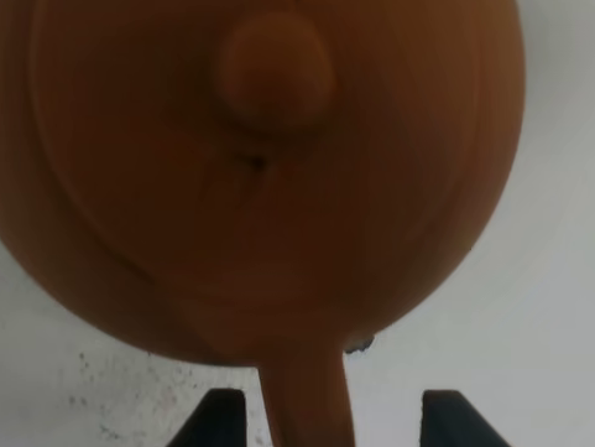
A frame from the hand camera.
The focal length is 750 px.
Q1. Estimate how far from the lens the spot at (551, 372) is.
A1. 176 mm

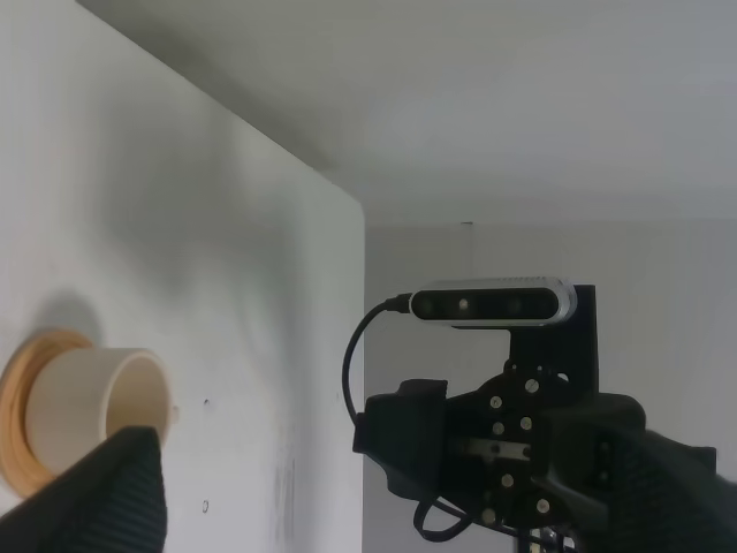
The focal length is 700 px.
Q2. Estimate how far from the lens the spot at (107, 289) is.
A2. 313 mm

